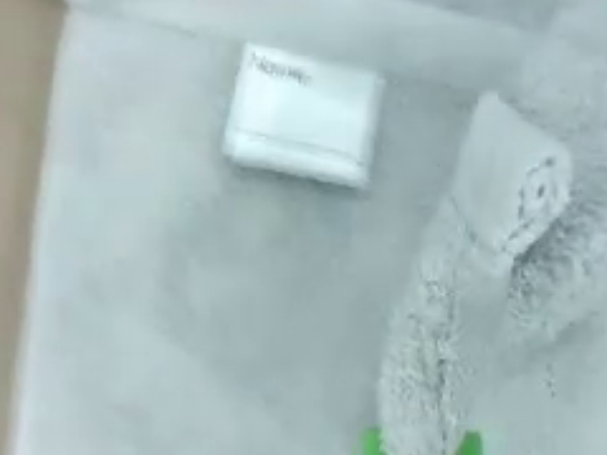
Query: Before I pick it up, is the small white label wider than 0.016 meters?
Result: Yep.
Query: If I'm looking through this camera, how far away is the small white label in metres?
Result: 0.205
